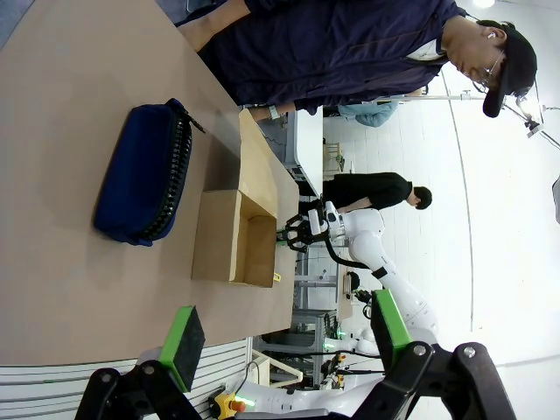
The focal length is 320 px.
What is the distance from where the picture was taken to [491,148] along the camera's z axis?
3835 millimetres

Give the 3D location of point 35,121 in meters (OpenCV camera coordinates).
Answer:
(-0.285, -0.109, 0.278)

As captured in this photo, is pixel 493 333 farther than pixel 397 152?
No

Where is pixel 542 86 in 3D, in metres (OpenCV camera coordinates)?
(3.802, -1.877, 3.211)

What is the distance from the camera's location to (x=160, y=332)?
1.623ft

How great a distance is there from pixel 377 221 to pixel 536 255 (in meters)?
3.869

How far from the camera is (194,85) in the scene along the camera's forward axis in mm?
610

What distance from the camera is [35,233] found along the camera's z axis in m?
0.285

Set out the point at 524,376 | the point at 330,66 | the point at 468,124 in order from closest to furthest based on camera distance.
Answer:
the point at 330,66
the point at 524,376
the point at 468,124

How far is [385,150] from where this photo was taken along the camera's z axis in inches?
178.53

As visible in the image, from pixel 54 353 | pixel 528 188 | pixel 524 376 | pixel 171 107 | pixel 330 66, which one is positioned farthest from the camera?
pixel 528 188

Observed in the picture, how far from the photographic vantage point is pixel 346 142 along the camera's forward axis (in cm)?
482.2

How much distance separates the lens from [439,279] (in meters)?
3.796

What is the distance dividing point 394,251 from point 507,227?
1.656 metres

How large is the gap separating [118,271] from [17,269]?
16.8 cm

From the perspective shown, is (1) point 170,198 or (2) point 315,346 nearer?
(1) point 170,198

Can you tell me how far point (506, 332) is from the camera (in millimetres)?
3212

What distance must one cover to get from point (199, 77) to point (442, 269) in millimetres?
4073

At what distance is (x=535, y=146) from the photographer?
3518 millimetres

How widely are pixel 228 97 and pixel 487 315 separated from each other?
13.741 ft

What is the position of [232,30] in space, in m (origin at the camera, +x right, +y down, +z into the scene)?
(-0.120, -0.453, 0.682)

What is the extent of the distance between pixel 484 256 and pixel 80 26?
4491 mm

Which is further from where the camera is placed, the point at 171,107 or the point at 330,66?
the point at 330,66
